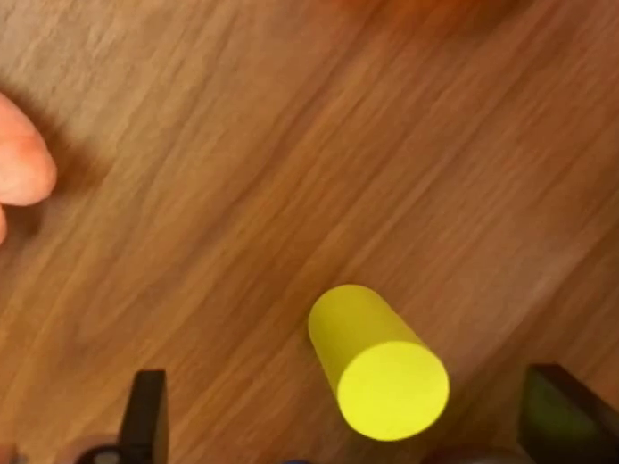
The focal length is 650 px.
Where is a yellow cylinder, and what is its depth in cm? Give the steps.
Pixel: (386, 376)
Endpoints: (336, 396), (410, 328)
Apparent span = sqrt((410 - 336)**2 + (396 - 328)**2) = 100 px
Real span ~ 2.7 cm
Depth = focal length * real span / apparent span = 650 * 2.7 / 100 = 17.6 cm
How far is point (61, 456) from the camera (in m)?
0.26
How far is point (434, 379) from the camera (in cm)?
17.3
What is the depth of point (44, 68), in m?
0.21
